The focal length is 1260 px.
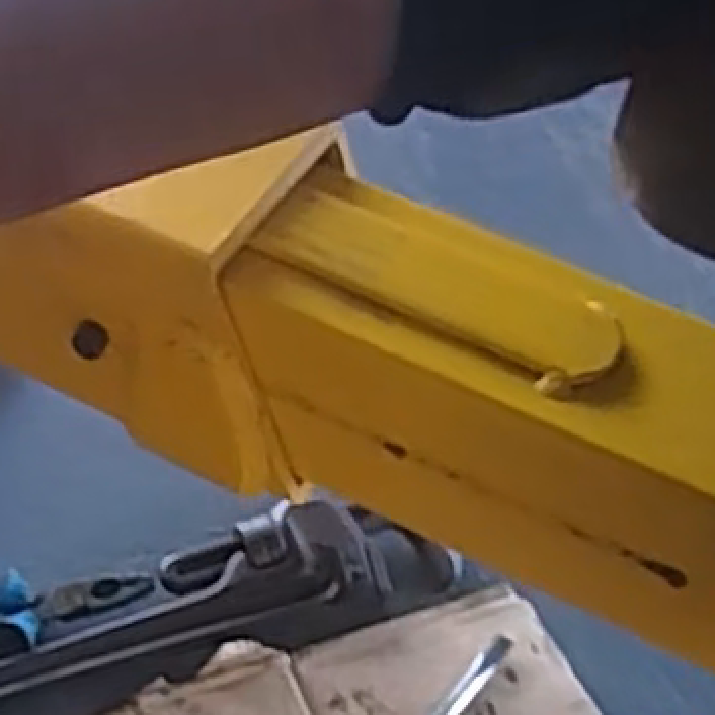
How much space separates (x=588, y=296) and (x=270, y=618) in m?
0.416

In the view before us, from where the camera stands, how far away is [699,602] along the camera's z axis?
0.428m

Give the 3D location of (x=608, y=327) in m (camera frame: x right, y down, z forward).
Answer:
(0.083, -0.009, 0.440)

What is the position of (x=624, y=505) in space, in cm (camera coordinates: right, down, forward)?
(8.5, 4.8, 41.3)

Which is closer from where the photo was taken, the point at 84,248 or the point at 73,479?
the point at 84,248

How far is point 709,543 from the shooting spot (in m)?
0.410

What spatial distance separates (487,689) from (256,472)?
1.298ft

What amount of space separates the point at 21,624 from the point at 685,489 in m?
0.495

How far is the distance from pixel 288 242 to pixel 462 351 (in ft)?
0.230

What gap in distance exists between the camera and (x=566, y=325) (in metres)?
0.436

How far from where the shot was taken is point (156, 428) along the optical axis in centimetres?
46.3

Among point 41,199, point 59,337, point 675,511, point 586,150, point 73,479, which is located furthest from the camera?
point 73,479

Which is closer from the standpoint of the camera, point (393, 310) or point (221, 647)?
point (393, 310)

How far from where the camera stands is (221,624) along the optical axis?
785 mm

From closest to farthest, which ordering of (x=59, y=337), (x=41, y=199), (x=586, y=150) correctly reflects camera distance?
(x=41, y=199) < (x=59, y=337) < (x=586, y=150)

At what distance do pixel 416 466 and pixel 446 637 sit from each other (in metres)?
0.413

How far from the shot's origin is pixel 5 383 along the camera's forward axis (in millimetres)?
907

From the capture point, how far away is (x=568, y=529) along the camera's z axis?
1.399 ft

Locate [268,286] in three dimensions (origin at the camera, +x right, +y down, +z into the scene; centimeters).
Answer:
(-3.0, -2.4, 43.1)

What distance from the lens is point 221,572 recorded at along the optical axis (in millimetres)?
809

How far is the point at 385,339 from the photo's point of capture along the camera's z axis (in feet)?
1.395

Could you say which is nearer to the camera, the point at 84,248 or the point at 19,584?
the point at 84,248

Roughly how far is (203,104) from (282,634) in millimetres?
504
